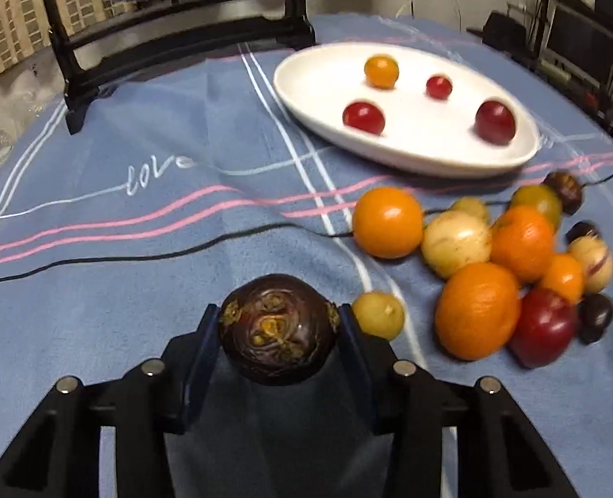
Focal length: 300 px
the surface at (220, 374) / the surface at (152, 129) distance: 9 in
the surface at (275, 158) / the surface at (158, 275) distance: 5 in
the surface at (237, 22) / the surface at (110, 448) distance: 18 in
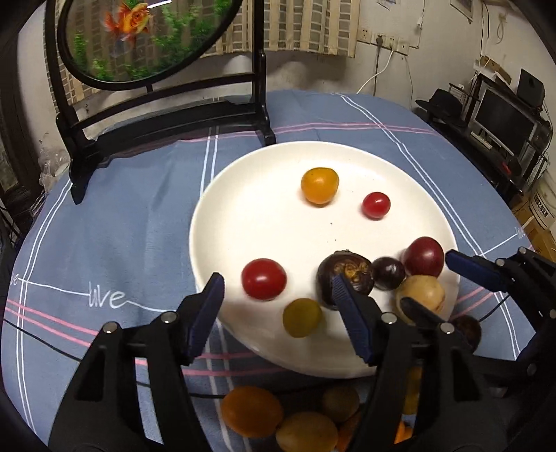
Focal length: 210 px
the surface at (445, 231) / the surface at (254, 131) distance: 13 in
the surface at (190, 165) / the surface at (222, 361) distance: 10 in
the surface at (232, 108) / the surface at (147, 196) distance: 7 in
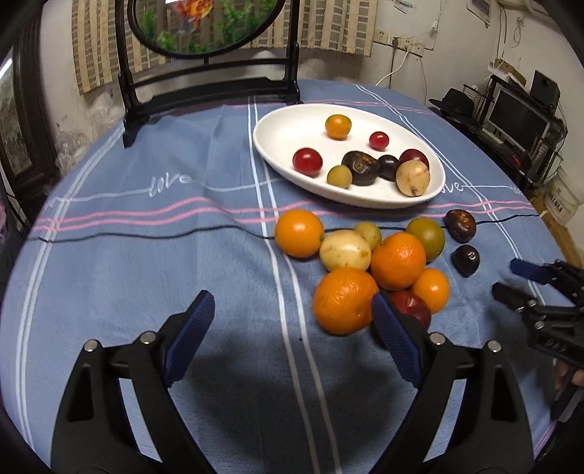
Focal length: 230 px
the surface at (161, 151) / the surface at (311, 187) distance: 10 in
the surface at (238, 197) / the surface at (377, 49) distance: 46 in
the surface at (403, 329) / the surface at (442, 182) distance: 8 in
